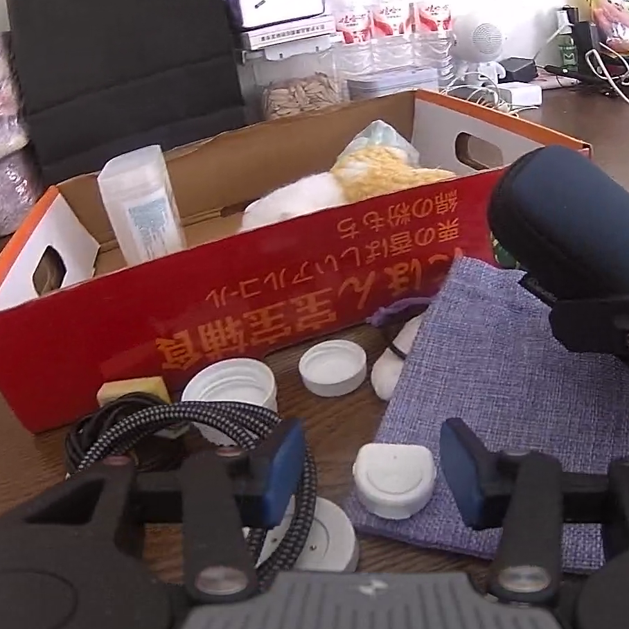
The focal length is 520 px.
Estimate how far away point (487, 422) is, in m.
0.186
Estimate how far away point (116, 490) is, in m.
0.081
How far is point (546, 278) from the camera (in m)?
0.166
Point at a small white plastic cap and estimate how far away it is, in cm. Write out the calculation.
Pixel: (394, 479)
Opposite edges: (353, 479), (435, 484)
Apparent span = sqrt((435 - 353)**2 + (484 - 479)**2) = 82 px
Actual span ~ 2.7 cm
Depth = focal length * actual span / apparent span = 520 * 2.7 / 82 = 17.1 cm
